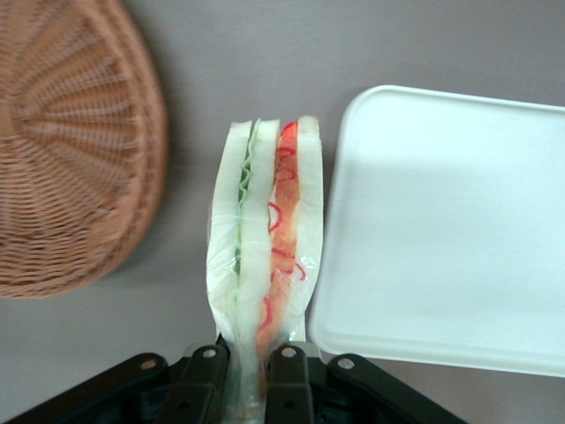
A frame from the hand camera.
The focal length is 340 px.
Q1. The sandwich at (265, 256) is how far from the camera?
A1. 134 millimeters.

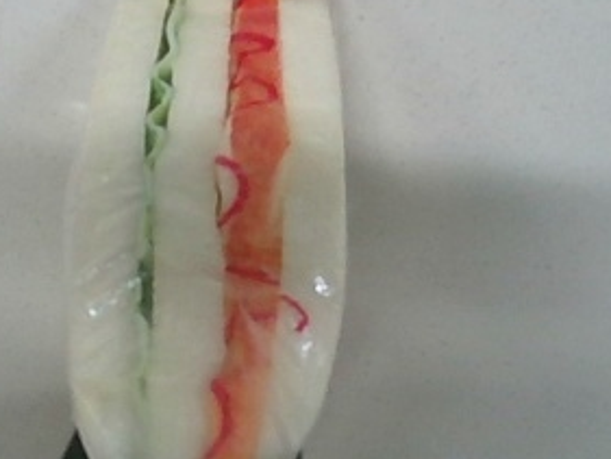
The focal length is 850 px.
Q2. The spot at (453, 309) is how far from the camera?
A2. 219 millimeters.

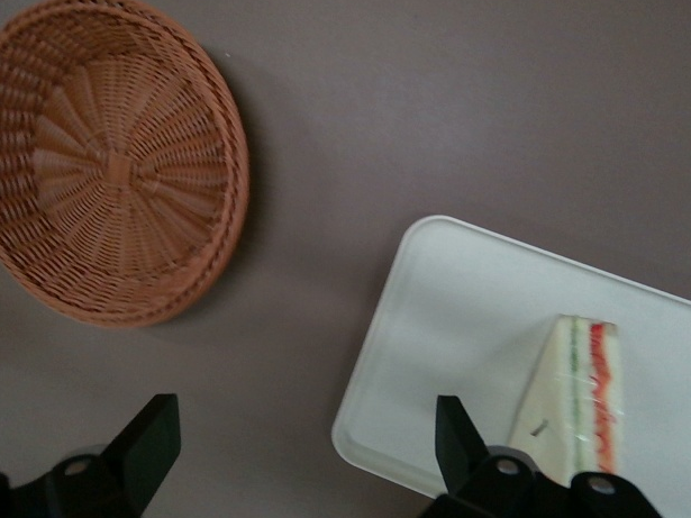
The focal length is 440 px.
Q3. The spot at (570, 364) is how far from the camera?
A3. 361 millimeters.

